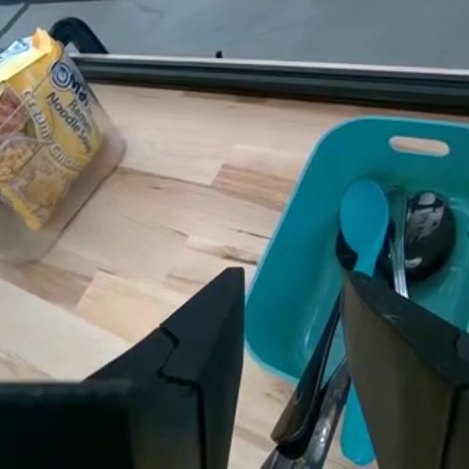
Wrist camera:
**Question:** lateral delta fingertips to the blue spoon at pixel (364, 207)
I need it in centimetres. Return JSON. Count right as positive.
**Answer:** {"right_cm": 5.9}

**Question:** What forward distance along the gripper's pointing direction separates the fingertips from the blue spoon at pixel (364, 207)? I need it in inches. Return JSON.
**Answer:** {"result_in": 7.0}

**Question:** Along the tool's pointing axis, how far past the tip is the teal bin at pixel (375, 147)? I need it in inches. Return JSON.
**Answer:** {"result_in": 7.4}

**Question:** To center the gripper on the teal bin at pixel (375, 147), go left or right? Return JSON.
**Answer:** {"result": "right"}

